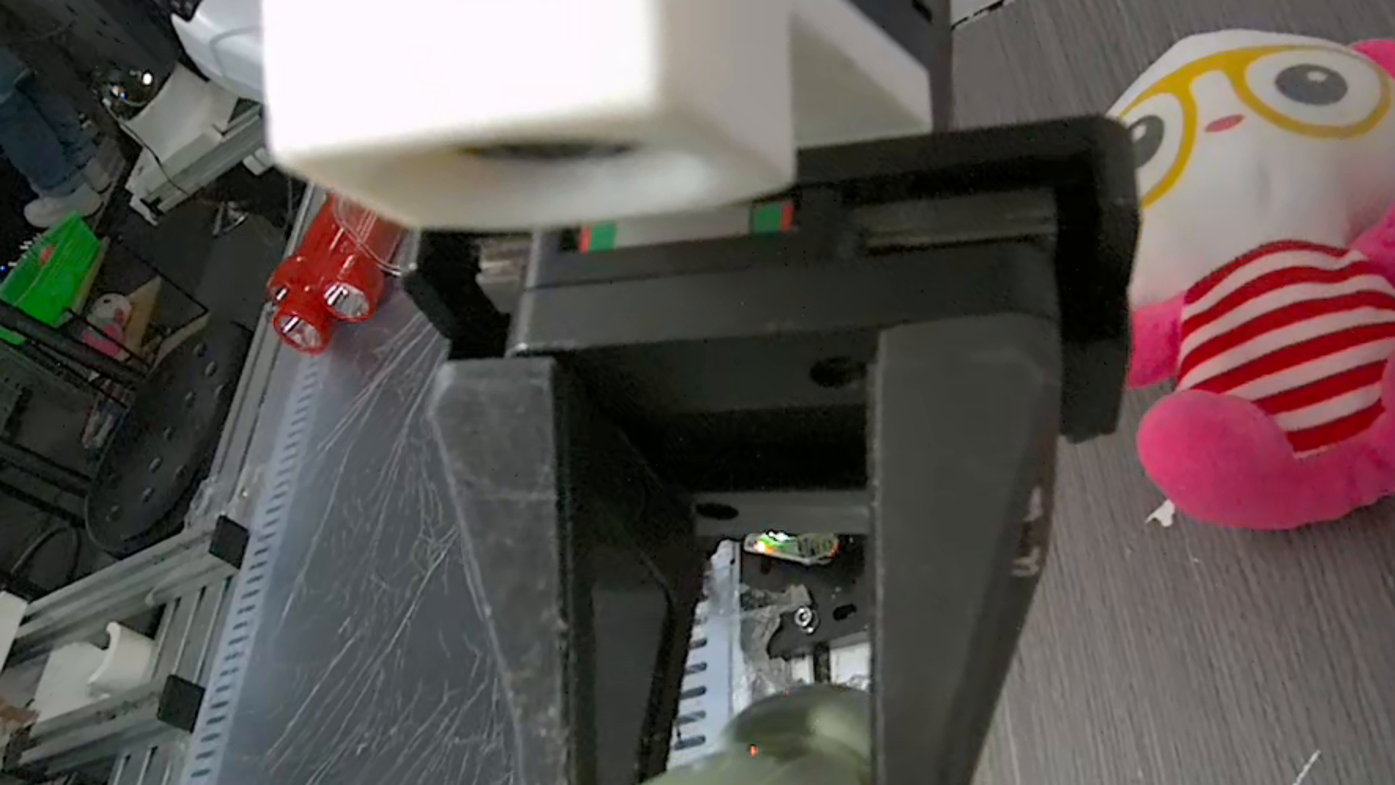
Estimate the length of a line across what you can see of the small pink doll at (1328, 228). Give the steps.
Real size ~ 16.0 cm
Edges: (1317, 40), (1345, 513)
Size in pixels = sqrt((1345 - 1317)**2 + (513 - 40)**2) = 474 px
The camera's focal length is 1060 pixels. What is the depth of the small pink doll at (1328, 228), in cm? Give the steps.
Depth = focal length * real size / size in pixels = 1060 * 16.0 / 474 = 35.8 cm
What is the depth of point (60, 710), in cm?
79.2
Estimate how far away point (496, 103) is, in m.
0.066
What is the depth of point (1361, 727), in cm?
33.6
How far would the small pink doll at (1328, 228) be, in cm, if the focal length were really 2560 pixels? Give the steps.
Depth = focal length * real size / size in pixels = 2560 * 16.0 / 474 = 86.4 cm
